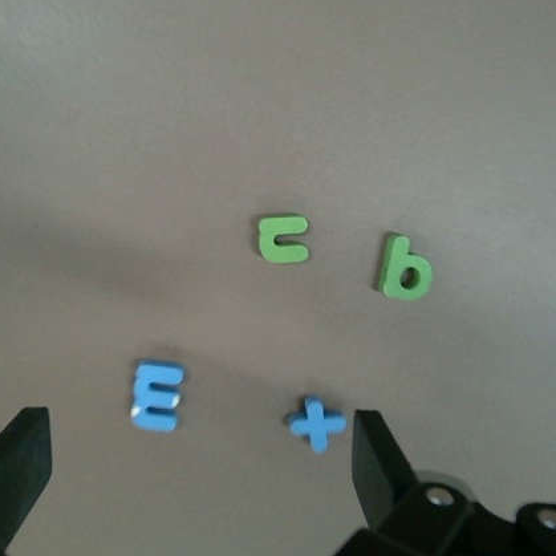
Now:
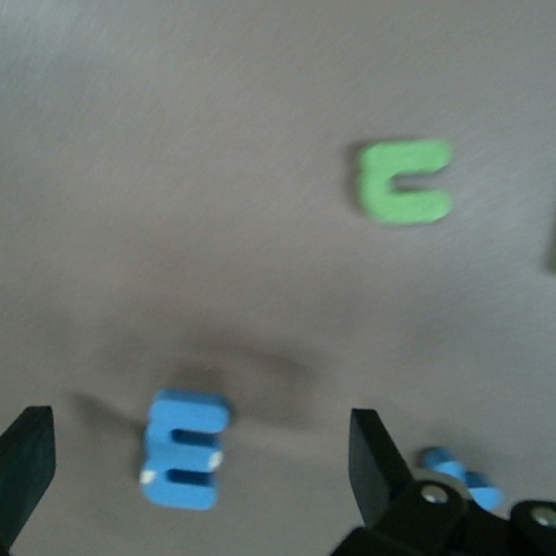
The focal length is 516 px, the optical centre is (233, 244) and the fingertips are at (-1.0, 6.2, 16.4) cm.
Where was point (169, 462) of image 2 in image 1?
[147, 402]
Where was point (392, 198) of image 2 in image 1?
[276, 247]
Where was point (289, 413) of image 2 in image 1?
[222, 373]
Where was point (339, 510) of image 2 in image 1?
[252, 433]
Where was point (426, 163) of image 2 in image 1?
[295, 228]
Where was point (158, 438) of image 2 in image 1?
[141, 388]
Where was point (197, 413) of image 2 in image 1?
[165, 373]
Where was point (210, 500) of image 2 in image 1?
[173, 425]
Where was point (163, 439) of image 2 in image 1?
[144, 389]
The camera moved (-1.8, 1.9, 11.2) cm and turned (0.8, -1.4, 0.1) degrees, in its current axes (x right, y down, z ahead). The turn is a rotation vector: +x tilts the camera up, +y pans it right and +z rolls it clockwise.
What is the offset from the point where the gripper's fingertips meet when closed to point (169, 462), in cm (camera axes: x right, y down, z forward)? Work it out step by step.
Same point in image 1: (147, 402)
Lens distortion: small
With the camera's turn undone = (147, 402) rotated by (-0.8, 1.4, -0.1) degrees = (160, 409)
Parallax in y = 409 - 462 = -53 px
Pixels from centre = 409 - 244 = 165 px
Depth = (focal length · move down - pixels from centre · move ahead) / parallax = (516 · 1.9 - 165 · 11.2) / (-53) = (980.4 - 1848) / (-53) = -867.6 / (-53) = 16.4 cm
Right of the camera = (x - centre x) · depth / focal length = (169 - 233) · 16.4 / 516 = -2.0 cm
Down from the camera = (y - centre y) · depth / focal length = (462 - 244) · 16.4 / 516 = 6.9 cm
Offset = (right, down, depth) - fingertips = (-2.0, 6.9, 16.4) - (-1.0, 6.2, 16.4) = (-1.0, 0.7, 0.0) cm
Between the fingers? yes
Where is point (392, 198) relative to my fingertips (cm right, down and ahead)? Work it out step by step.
Same point in image 1: (276, 247)
Lens distortion: small
With the camera's turn undone = (276, 247) rotated by (-0.8, 1.4, -0.1) degrees = (289, 254)
Parallax in x = 289 - 392 = -103 px
Pixels from centre = 289 - 233 = 56 px
Depth = (focal length · move right - pixels from centre · move ahead) / parallax = (516 · (-1.8) - 56 · 11.2) / (-103) = (-928.8 - 627.2) / (-103) = -1556 / (-103) = 15.1 cm
Right of the camera = (x - centre x) · depth / focal length = (392 - 233) · 15.1 / 516 = 4.7 cm
Down from the camera = (y - centre y) · depth / focal length = (198 - 244) · 15.1 / 516 = -1.3 cm
Offset = (right, down, depth) - fingertips = (4.7, -1.3, 15.1) - (-1.0, 6.2, 16.4) = (5.7, -7.5, -1.3) cm
Between the fingers? no
